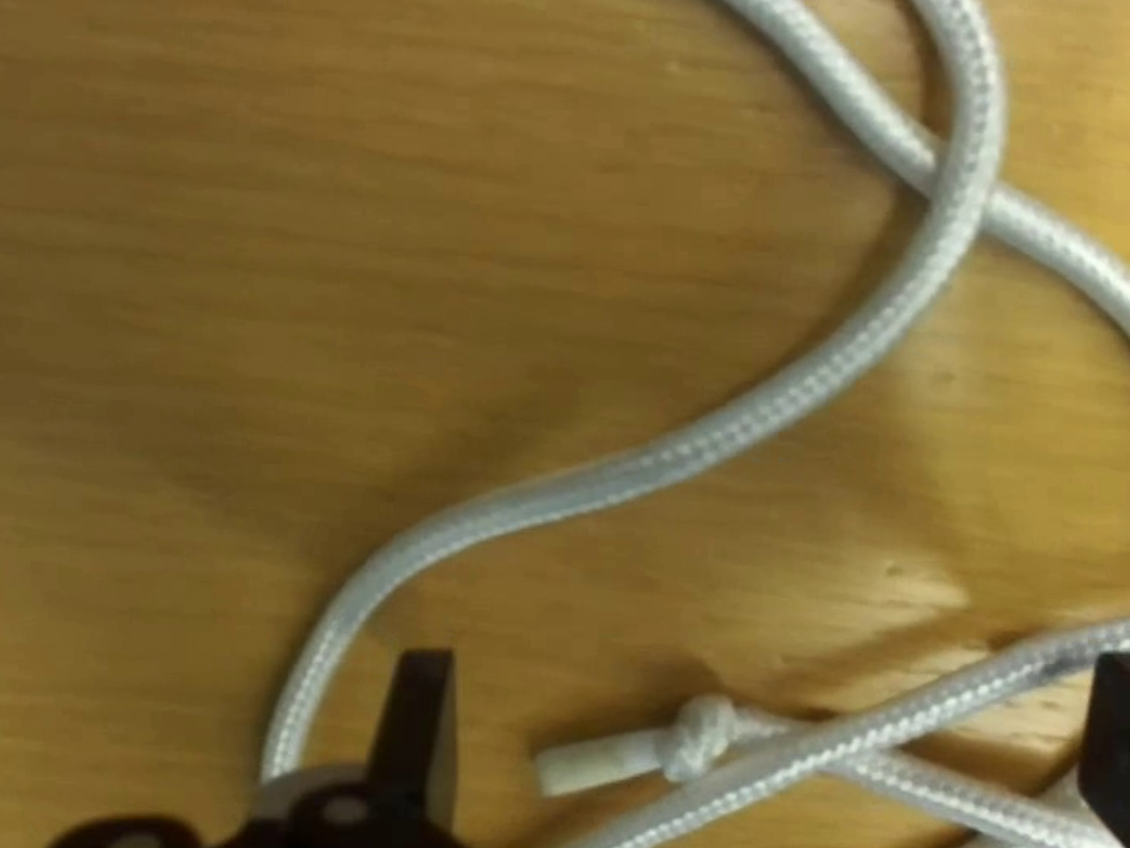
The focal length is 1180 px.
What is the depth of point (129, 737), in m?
0.190
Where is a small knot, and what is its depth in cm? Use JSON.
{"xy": [700, 737], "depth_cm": 17.9}
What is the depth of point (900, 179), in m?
0.155
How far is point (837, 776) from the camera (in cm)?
18.7
